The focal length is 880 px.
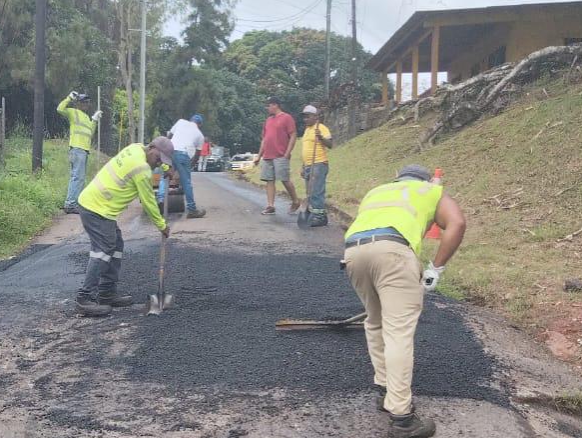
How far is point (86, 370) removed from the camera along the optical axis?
223 inches

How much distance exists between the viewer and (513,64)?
18.1 m

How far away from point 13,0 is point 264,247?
18.2 meters

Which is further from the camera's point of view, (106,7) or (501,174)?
(106,7)

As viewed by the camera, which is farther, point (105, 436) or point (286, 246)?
point (286, 246)

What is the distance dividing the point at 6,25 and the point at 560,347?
22401 mm

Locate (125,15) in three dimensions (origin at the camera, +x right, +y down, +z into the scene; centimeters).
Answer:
(-668, -811, 3563)

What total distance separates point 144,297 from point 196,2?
105ft

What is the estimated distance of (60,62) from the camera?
87.9ft

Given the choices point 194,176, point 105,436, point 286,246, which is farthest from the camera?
point 194,176

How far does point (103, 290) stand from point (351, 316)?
213cm

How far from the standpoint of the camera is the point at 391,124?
22239 millimetres

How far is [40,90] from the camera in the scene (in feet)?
59.8

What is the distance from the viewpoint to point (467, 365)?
5.79 metres

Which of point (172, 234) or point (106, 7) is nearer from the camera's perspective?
point (172, 234)

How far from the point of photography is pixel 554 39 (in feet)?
81.3

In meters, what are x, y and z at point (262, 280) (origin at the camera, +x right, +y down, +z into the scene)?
(-0.28, 0.58, 8.19)

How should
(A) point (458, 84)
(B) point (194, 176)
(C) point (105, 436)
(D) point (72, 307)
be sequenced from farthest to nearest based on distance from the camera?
(B) point (194, 176) → (A) point (458, 84) → (D) point (72, 307) → (C) point (105, 436)

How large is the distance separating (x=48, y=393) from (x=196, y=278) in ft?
10.5

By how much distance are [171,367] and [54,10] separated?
24612 millimetres

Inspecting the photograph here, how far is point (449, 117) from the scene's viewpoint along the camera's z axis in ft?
58.2

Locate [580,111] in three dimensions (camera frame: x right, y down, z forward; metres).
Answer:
(4.59, -1.68, 14.44)

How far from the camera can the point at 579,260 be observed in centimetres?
876
